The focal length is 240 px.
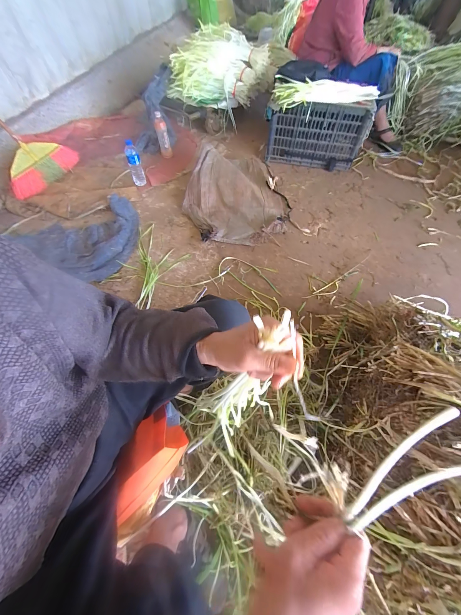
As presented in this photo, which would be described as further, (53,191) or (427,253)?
(53,191)

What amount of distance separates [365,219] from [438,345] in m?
0.81

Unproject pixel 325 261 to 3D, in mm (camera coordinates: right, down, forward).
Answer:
(420, -200, 1039)

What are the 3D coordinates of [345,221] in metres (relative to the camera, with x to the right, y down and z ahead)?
(0.580, -0.432, 1.188)

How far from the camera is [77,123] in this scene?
1.60 m

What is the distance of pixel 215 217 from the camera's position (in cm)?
120.3

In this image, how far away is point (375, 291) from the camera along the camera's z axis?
0.96 metres

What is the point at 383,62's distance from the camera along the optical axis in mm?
1298

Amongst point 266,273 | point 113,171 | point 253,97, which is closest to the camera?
point 266,273

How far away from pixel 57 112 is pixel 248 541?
7.889 ft

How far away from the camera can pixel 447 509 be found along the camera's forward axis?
1.121 feet

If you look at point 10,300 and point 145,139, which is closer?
point 10,300

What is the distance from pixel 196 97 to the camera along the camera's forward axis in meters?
1.47

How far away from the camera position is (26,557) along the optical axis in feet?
0.77

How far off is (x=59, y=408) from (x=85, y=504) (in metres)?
0.18

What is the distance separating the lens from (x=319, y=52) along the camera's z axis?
4.185ft

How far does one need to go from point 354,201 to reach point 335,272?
0.54 meters

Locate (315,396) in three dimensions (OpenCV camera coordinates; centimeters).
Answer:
(25.3, 26.5, 70.3)

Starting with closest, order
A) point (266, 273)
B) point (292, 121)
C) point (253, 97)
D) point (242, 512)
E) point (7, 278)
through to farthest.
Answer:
1. point (7, 278)
2. point (242, 512)
3. point (266, 273)
4. point (292, 121)
5. point (253, 97)

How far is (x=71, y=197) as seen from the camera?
1239 mm

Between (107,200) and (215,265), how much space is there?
695 millimetres

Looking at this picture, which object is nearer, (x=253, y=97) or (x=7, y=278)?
(x=7, y=278)

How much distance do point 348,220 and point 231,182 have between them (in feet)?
2.04
